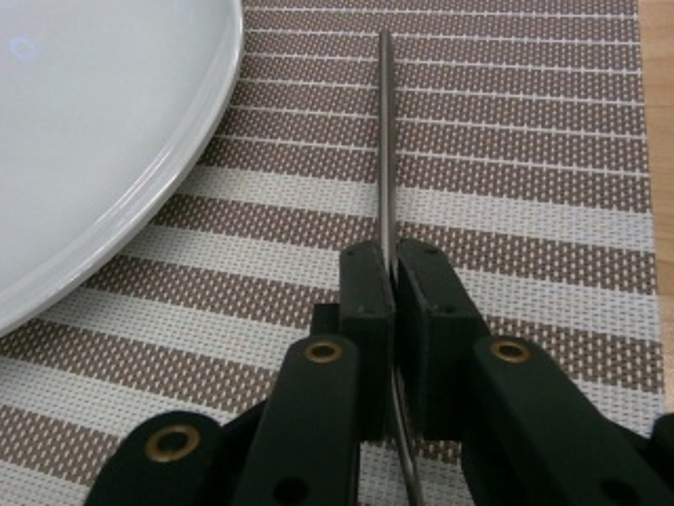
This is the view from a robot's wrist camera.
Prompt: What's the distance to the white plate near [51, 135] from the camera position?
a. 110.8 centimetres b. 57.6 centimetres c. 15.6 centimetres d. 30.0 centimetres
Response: c. 15.6 centimetres

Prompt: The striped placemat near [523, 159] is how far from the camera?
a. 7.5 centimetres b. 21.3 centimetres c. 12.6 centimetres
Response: c. 12.6 centimetres

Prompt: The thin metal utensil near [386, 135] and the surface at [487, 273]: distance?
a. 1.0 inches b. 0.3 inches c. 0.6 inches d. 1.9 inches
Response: d. 1.9 inches

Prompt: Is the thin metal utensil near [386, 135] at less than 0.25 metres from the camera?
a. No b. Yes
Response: b. Yes

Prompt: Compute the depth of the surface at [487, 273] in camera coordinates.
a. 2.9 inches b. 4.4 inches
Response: b. 4.4 inches

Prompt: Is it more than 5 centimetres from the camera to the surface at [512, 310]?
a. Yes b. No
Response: a. Yes

